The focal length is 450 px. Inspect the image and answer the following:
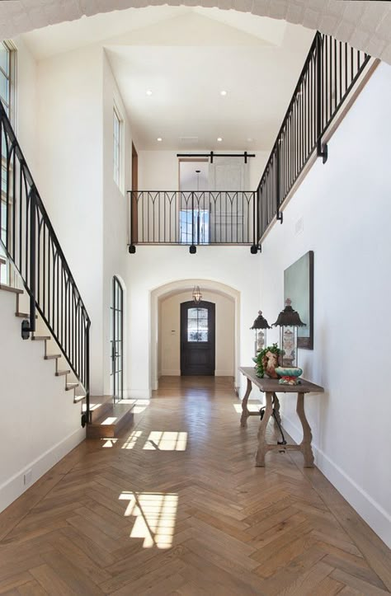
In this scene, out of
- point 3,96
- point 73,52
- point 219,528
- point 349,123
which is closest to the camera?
point 219,528

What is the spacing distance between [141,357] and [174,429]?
3.25 meters

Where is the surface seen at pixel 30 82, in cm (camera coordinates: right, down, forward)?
(-243, -319, 663)

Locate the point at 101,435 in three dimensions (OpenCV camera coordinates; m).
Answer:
(-1.11, 1.62, 5.28)

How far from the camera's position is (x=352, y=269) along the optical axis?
3.29 meters

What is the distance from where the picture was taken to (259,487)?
367cm

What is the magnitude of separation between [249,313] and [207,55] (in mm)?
4705

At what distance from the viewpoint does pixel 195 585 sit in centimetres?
221

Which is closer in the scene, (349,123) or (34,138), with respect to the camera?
(349,123)

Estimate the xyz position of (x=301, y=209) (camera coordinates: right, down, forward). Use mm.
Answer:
(1182, -985, 5012)

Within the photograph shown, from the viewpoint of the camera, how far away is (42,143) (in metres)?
6.85

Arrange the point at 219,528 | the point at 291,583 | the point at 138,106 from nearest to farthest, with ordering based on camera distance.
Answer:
the point at 291,583 < the point at 219,528 < the point at 138,106

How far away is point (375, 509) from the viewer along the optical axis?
2.79 metres

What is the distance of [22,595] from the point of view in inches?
83.8

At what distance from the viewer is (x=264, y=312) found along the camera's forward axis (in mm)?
8398

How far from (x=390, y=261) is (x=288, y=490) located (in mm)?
2041

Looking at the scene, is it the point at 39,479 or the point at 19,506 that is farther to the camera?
the point at 39,479

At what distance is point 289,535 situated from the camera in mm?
2783

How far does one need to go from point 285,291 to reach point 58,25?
194 inches

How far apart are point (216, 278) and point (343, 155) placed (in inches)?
225

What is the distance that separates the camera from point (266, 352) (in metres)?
5.16

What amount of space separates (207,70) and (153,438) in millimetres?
6027

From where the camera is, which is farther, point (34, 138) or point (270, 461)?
point (34, 138)
